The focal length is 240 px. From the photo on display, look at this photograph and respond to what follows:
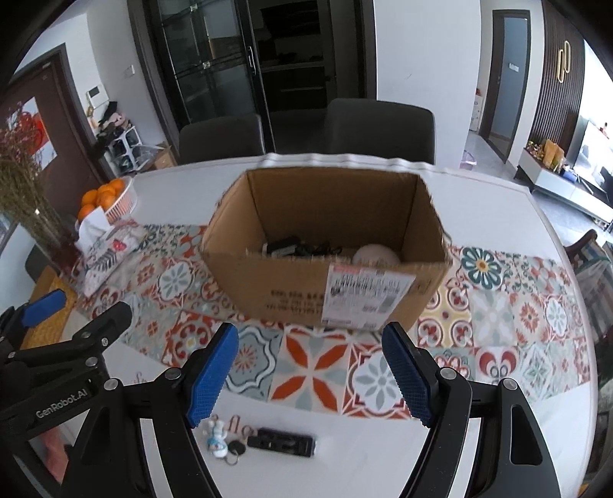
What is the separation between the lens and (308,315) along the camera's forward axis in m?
0.278

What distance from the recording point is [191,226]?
47.9 centimetres

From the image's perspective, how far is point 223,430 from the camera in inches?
8.91

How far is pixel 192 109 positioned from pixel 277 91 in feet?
6.012

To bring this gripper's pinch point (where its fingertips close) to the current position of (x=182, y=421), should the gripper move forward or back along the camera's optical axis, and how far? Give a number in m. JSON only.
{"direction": "back", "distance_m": 0.077}

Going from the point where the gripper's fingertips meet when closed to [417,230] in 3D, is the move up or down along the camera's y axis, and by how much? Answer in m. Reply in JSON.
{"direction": "up", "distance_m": 0.079}

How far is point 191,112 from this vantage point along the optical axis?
4.550 ft

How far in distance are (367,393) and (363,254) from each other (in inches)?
7.37

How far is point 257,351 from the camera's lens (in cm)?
30.1

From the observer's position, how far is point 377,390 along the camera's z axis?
0.832 ft

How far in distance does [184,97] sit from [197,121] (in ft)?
0.802

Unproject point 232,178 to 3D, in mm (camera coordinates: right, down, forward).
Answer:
(-207, -229, 580)

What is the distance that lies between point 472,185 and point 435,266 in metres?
0.489

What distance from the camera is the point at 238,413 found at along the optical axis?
24.9 centimetres

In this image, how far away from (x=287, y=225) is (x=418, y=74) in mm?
1265

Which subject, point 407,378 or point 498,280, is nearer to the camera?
point 407,378

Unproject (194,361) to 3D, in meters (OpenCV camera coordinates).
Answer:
(-0.047, 0.039, 0.082)

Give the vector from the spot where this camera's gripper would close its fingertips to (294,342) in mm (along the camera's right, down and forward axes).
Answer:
(-22, 69, 176)

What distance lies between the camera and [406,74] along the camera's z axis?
89.7 cm

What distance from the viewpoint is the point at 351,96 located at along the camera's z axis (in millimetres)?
1249

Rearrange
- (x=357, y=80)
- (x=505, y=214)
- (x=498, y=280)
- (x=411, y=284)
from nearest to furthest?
(x=411, y=284), (x=498, y=280), (x=505, y=214), (x=357, y=80)

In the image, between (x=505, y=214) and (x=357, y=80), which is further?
(x=357, y=80)

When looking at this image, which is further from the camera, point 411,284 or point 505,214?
point 505,214

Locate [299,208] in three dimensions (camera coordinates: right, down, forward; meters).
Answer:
(-0.015, -0.080, 0.334)

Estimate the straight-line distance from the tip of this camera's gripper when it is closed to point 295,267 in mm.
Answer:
81

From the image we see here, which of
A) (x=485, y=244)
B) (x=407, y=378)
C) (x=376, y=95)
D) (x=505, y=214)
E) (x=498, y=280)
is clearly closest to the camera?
(x=407, y=378)

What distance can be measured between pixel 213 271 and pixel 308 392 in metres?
0.184
